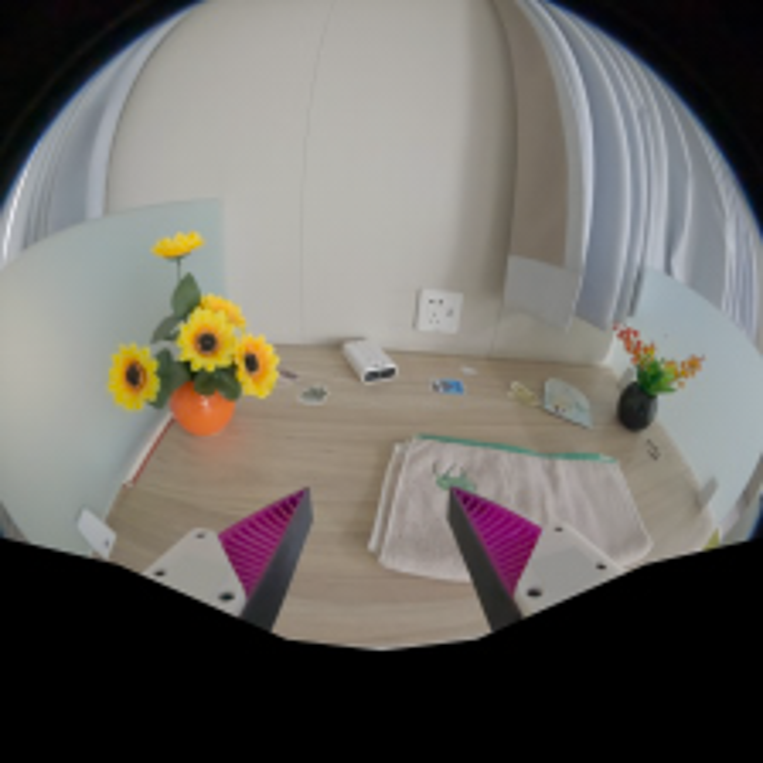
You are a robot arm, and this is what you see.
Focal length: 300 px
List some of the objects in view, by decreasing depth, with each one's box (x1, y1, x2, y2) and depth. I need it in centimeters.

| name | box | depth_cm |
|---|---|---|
| white wall socket | [416, 290, 463, 334] | 58.5 |
| blue sticker | [433, 378, 467, 395] | 53.3 |
| white power bank | [344, 341, 399, 385] | 52.0 |
| orange vase | [170, 382, 235, 436] | 33.0 |
| yellow sunflower | [201, 293, 245, 327] | 31.3 |
| yellow sunflower | [235, 334, 279, 399] | 30.8 |
| beige towel | [368, 439, 651, 582] | 29.6 |
| yellow sunflower | [177, 307, 235, 371] | 26.2 |
| yellow sunflower | [153, 232, 204, 259] | 23.1 |

